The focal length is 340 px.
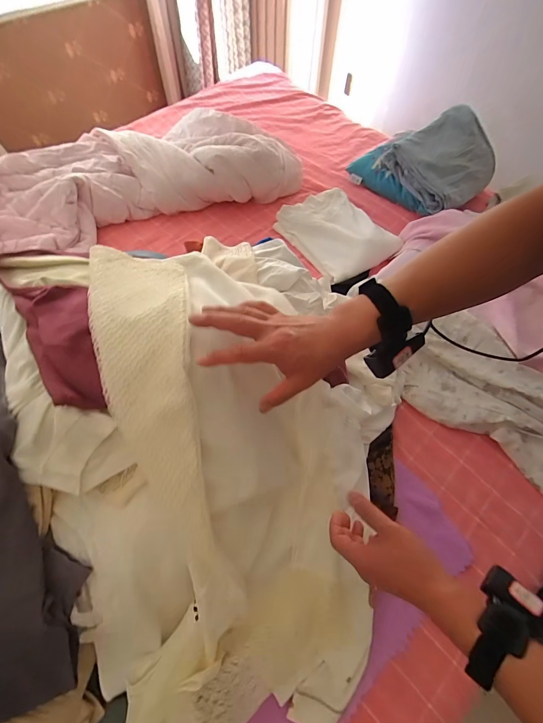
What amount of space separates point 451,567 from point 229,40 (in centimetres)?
284.5

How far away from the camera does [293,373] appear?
370 mm

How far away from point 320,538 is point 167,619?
0.241 metres

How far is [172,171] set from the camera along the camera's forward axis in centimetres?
104.0

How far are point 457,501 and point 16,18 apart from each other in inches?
107.86

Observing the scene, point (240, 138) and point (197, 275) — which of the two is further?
point (240, 138)

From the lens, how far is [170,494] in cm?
37.6

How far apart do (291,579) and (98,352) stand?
0.418 meters

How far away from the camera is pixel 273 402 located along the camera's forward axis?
1.268ft

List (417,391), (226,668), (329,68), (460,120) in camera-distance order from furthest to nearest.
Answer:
1. (329,68)
2. (460,120)
3. (417,391)
4. (226,668)

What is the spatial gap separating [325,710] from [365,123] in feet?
9.000

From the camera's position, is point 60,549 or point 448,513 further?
point 448,513

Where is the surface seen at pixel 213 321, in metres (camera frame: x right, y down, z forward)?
(-0.063, -0.043, 0.364)

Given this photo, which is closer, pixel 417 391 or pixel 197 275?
pixel 197 275

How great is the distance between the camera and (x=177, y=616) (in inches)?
18.49

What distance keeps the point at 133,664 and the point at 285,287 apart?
0.633 meters

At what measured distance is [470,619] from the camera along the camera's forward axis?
1.050ft

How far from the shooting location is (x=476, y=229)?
336mm

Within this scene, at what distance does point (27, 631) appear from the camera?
35.8cm

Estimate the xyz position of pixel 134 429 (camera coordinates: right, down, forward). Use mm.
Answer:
(-148, 74, 362)

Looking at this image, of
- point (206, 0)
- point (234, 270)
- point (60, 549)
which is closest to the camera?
point (60, 549)

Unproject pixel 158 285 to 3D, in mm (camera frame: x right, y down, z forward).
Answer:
(-148, -100, 439)

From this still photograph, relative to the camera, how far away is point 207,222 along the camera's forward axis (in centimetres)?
108.7
